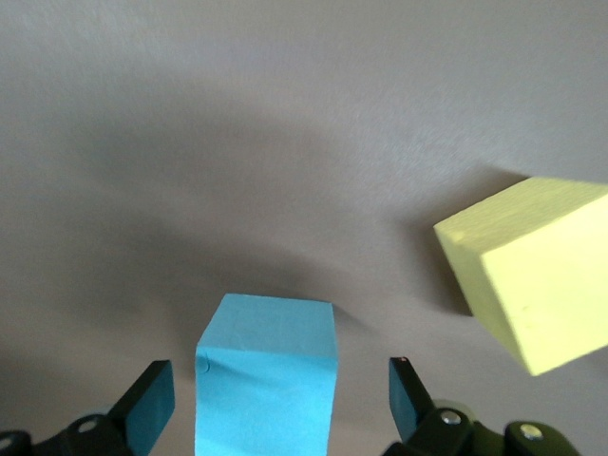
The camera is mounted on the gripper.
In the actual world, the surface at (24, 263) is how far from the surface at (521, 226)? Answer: About 25.5 cm.
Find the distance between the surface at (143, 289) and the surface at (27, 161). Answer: About 9.1 cm.
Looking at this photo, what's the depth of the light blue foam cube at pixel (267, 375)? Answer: About 15.5 cm.
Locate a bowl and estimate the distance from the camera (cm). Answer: Bowl not found.
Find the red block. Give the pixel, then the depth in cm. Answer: Can't see any red block.
